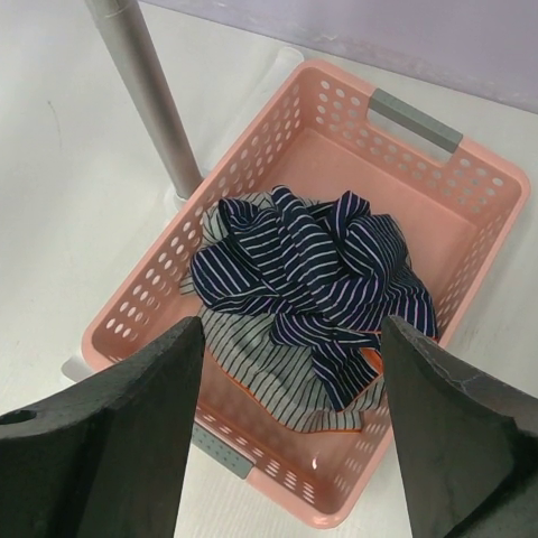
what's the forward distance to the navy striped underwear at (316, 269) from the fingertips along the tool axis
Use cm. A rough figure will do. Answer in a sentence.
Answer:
Along where the gripper points, the separation between its tips and the navy striped underwear at (316, 269) is 10 cm.
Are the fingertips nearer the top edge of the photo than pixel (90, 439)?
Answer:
Yes.
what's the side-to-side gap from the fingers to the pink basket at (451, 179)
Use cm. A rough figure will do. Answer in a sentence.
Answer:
Centering the tool tip on the pink basket at (451, 179) calls for a sideways translation of 13 cm to the right.
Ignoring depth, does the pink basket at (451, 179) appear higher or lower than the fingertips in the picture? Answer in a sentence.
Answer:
In the picture, the pink basket at (451, 179) appears higher than the fingertips.
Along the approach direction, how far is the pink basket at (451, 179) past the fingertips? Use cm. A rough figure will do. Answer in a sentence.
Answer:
To be level with the pink basket at (451, 179), the gripper must still advance 24 cm.
